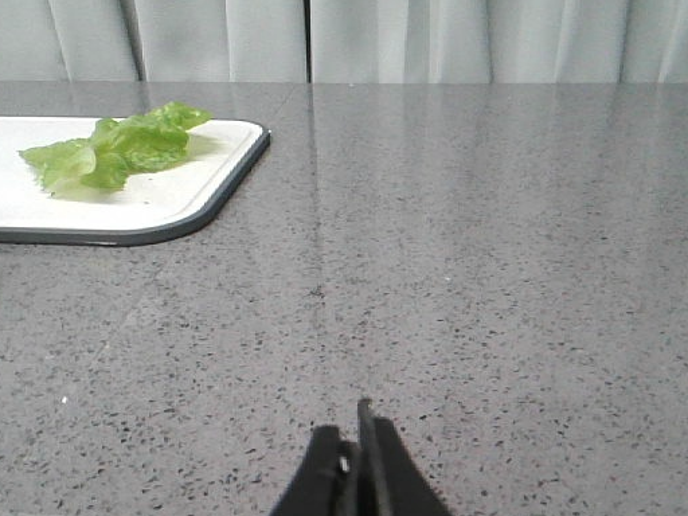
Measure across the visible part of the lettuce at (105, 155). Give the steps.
Real span ≈ 13.3 cm
Opposite edges: (39, 182), (209, 115)
Span in the image = √((209 − 39)² + (182 − 115)²) = 183 px
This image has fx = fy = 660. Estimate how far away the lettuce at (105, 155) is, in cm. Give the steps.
Depth = focal length × real span ÷ span in the image = 660 × 13.3 ÷ 183 = 48.0 cm
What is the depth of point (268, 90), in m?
0.721
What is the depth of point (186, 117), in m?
0.496
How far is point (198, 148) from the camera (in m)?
0.512
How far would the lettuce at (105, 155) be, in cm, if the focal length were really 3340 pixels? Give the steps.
Depth = focal length × real span ÷ span in the image = 3340 × 13.3 ÷ 183 = 242.7 cm
